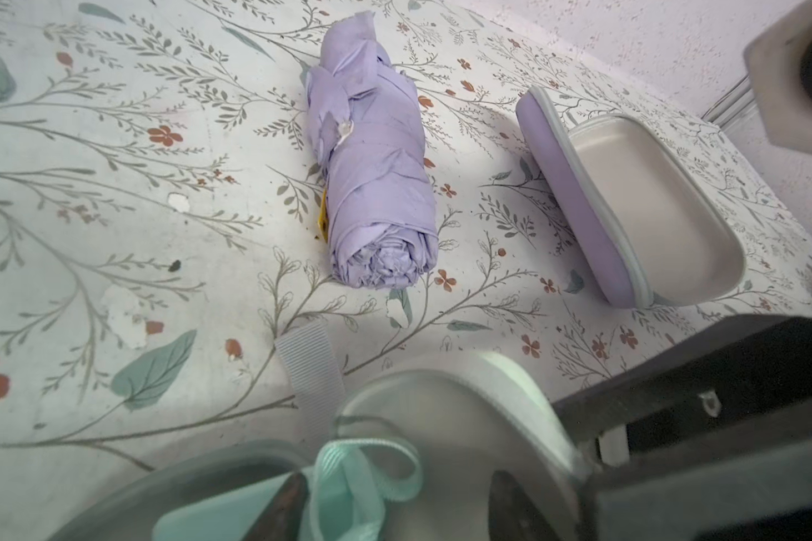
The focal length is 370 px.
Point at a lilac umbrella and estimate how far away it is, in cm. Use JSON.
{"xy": [365, 127], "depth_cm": 18.1}
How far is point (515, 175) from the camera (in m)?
0.297
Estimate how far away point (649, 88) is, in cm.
61.7
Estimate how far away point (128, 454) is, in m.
0.119
